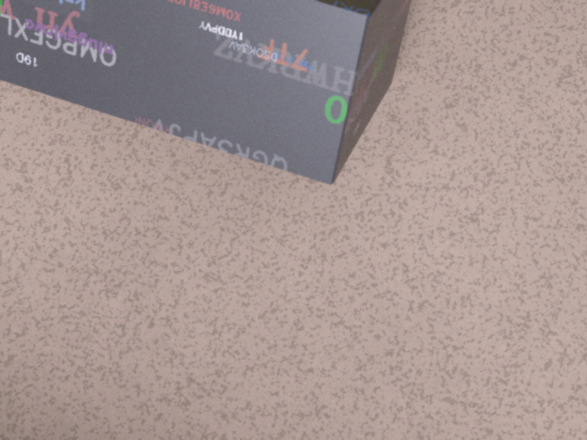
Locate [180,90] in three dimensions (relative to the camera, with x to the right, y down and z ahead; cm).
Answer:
(-3.7, -4.3, 41.7)

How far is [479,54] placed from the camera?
48.4 centimetres

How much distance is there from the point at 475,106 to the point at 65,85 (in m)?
0.153

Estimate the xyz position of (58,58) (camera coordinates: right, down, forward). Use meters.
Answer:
(-0.079, -0.055, 0.426)

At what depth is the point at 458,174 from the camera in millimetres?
468

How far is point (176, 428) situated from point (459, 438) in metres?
0.098

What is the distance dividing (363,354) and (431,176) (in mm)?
72

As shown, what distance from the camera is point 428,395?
0.441 metres

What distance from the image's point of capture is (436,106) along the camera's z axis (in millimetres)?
478

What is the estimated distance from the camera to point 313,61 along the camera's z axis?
0.396 meters

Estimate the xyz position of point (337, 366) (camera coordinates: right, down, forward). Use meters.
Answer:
(0.016, 0.052, 0.447)

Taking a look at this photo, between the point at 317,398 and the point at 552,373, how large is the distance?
3.25 inches

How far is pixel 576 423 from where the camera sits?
435 mm

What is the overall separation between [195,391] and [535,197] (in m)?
0.142

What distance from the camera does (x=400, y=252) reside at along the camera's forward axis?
18.08 inches

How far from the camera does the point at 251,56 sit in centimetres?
40.2

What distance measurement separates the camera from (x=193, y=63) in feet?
1.346
